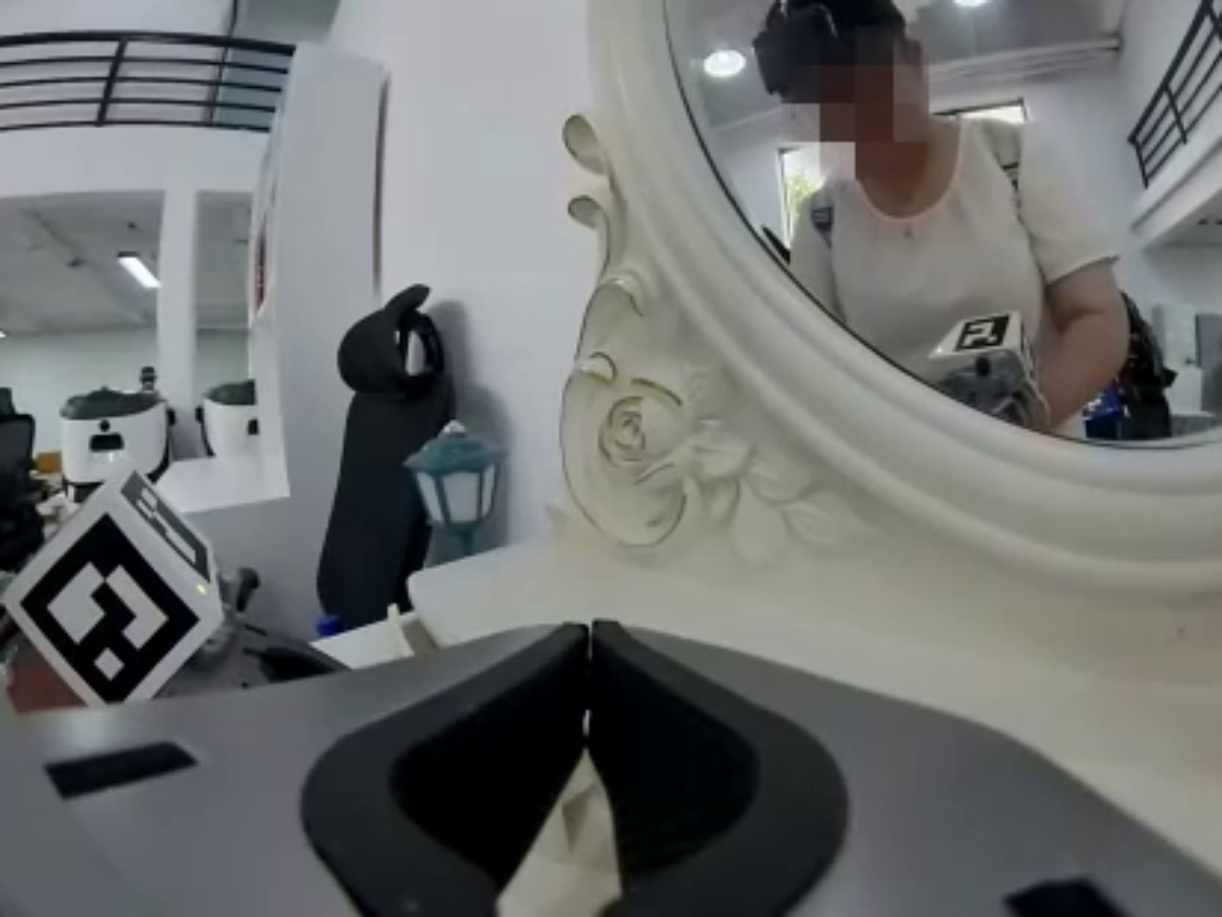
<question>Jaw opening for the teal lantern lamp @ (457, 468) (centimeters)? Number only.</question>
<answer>8</answer>
